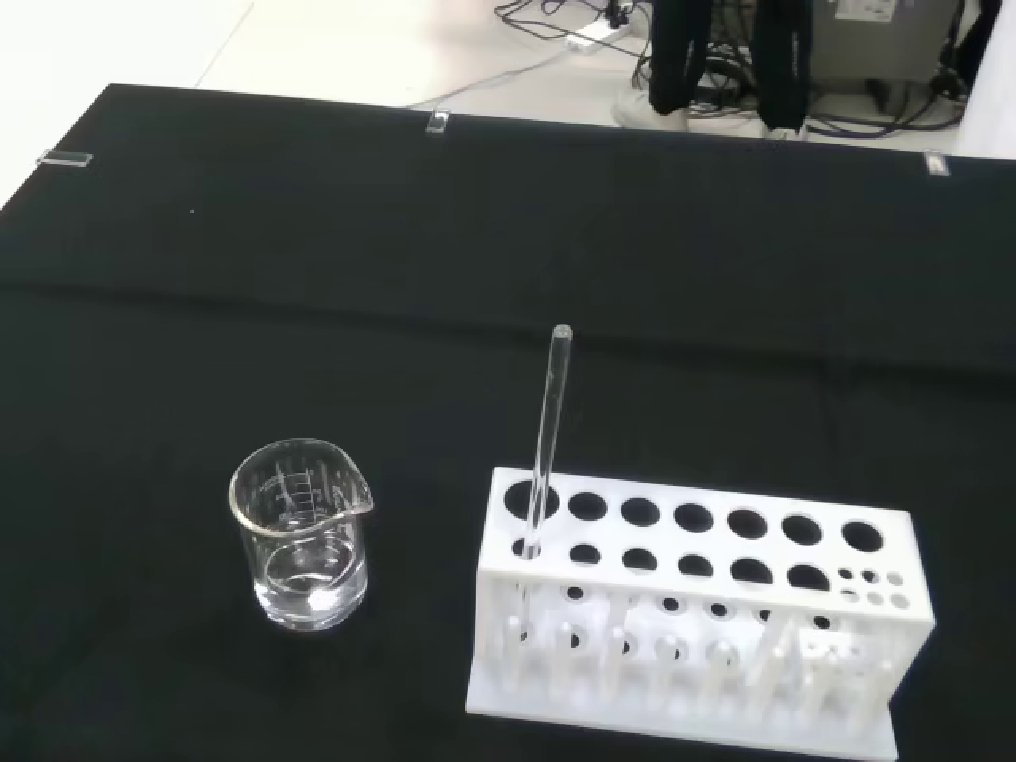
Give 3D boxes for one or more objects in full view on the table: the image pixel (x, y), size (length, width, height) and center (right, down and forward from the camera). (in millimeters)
- glass beaker: [297, 505], [69, 68, 97], [-114, 89, 550] mm

